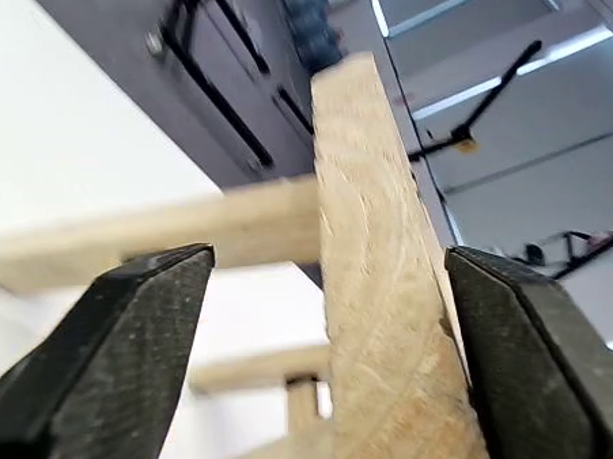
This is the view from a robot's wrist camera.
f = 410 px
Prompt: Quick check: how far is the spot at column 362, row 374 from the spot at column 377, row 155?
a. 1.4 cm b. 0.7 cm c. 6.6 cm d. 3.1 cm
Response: c. 6.6 cm

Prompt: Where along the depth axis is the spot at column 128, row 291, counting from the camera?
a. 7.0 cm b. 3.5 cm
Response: a. 7.0 cm

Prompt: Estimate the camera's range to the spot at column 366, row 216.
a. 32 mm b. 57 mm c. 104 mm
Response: c. 104 mm

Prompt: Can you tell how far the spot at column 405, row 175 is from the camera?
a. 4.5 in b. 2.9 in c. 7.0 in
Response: a. 4.5 in

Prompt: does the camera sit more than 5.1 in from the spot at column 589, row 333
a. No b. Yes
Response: a. No

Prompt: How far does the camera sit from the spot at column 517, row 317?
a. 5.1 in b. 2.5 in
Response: b. 2.5 in

